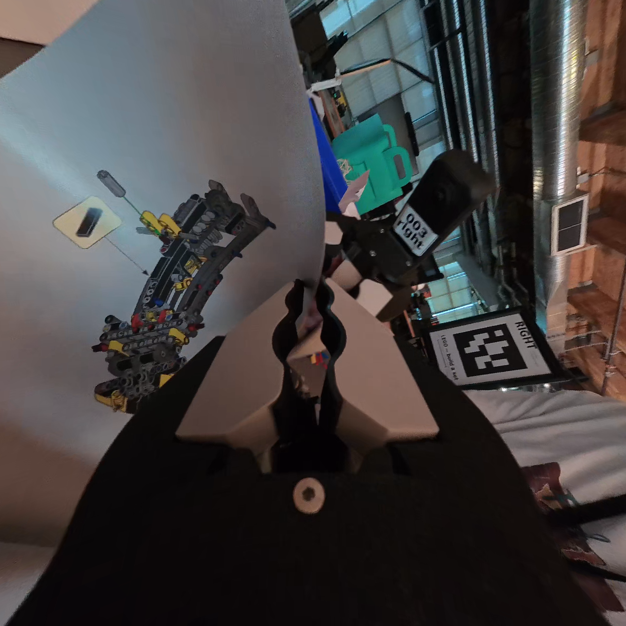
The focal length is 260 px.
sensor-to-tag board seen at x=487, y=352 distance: 79.0 centimeters
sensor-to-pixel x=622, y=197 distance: 318.8 centimeters
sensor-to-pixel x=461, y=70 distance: 464.6 centimeters
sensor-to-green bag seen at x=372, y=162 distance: 117.6 centimeters
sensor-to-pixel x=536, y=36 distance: 248.9 centimeters
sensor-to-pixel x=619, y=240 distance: 309.4 centimeters
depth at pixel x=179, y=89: 10.0 centimeters
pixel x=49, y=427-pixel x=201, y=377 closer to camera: pixel x=201, y=377
